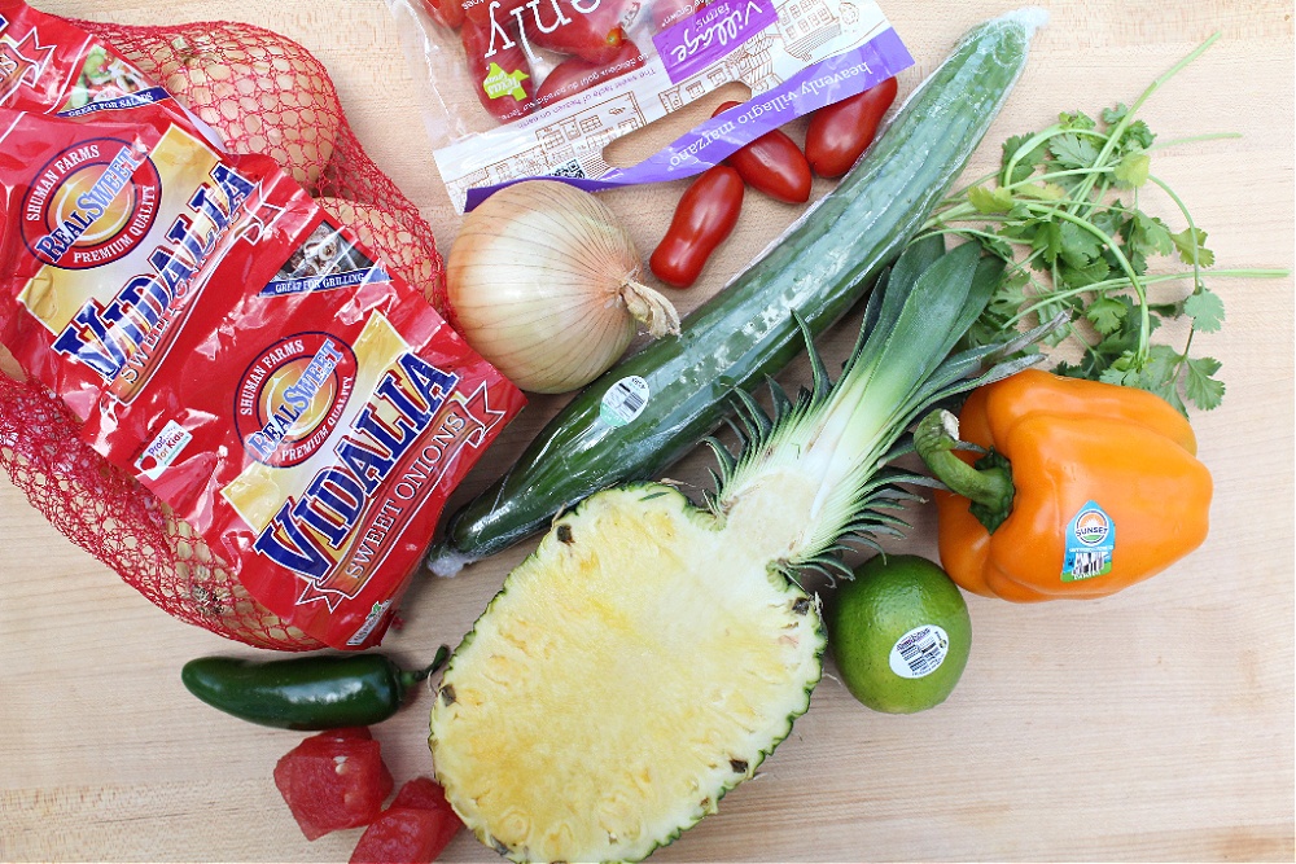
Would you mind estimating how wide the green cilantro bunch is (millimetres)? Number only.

133

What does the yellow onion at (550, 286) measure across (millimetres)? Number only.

79

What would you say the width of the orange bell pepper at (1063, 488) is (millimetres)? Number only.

81

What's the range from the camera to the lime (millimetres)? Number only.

349

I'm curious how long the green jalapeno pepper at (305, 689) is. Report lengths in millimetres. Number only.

110

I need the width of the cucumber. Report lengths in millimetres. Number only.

38

